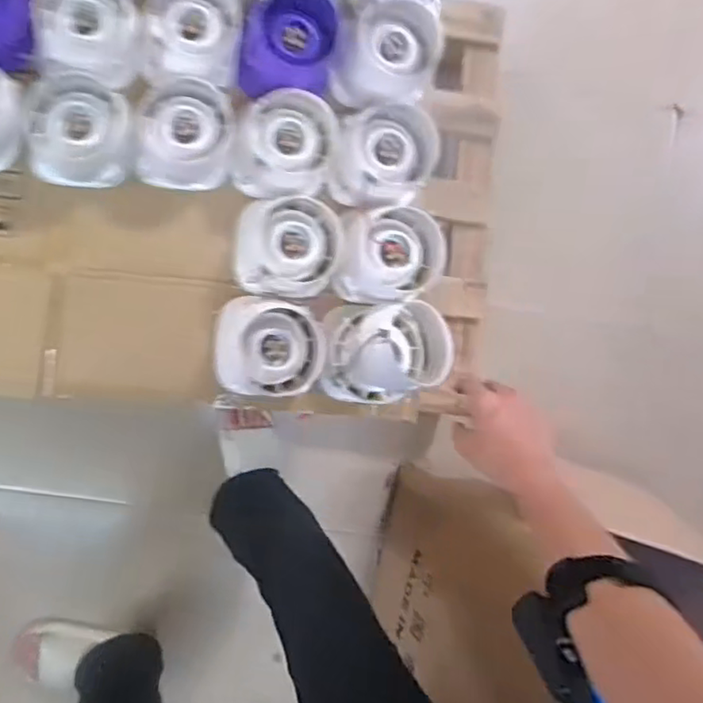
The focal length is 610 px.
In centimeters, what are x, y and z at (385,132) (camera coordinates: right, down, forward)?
(3.3, -30.1, 83.1)

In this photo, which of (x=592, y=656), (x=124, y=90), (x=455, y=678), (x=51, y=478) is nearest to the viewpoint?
(x=592, y=656)

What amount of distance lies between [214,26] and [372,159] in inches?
10.72

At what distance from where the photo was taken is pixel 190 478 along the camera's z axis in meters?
1.167

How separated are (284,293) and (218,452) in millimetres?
467

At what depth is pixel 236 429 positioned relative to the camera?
1.171 metres

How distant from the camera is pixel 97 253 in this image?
741 mm

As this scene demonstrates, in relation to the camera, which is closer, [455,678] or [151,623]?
[455,678]

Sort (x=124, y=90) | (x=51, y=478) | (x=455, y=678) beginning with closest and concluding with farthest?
(x=124, y=90) < (x=455, y=678) < (x=51, y=478)

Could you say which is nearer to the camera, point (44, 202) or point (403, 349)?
point (44, 202)

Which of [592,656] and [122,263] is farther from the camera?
[122,263]

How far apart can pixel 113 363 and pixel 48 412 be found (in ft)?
1.405

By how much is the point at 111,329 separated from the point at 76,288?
72 millimetres

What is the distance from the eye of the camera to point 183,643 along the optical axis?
1108 mm

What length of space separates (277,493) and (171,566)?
0.877 feet

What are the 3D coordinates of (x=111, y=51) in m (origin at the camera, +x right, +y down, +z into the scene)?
(-0.313, -0.390, 0.704)

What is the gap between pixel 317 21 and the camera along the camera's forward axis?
0.779 m

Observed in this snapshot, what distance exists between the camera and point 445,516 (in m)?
1.104

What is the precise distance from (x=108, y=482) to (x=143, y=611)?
9.38 inches

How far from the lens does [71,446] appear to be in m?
1.118

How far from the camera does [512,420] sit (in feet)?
1.999

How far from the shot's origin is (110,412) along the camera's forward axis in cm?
114.0

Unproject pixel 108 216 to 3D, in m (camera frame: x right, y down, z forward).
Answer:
(-0.322, -0.177, 0.733)
